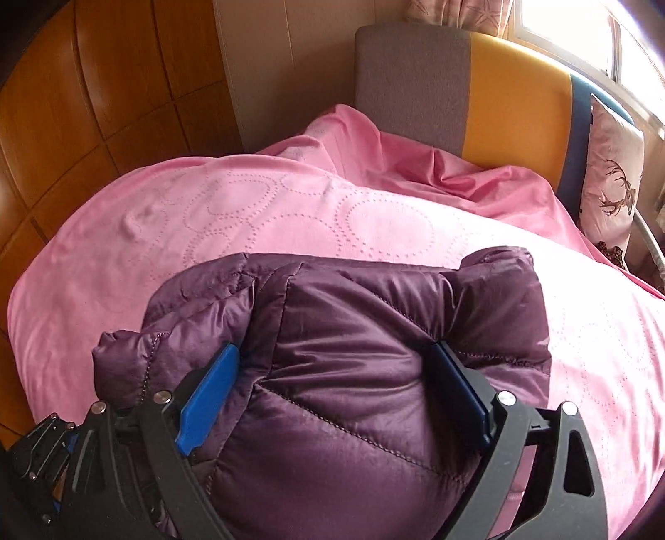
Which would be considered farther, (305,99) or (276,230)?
(305,99)

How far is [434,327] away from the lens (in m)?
0.118

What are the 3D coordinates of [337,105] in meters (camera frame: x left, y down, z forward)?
(-0.018, -0.523, 0.642)

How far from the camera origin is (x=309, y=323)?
4.44 inches

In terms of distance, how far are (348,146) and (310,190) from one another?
0.464 m

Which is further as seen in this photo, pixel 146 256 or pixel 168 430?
pixel 146 256

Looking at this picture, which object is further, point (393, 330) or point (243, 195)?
point (243, 195)

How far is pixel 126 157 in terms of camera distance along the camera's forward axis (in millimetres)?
735

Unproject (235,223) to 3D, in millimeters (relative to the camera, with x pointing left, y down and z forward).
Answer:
(117, -67, 290)

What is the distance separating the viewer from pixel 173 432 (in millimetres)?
54

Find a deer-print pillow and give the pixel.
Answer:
(611,183)

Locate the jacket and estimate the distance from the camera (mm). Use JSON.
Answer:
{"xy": [353, 332], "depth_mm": 110}

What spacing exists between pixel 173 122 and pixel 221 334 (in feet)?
4.212

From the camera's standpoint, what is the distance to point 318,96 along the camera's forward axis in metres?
0.952

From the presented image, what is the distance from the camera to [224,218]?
0.299m

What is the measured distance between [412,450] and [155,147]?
1.325 meters

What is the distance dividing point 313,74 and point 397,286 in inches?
47.43

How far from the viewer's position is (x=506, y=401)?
0.201 feet

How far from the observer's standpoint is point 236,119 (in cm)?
120.1
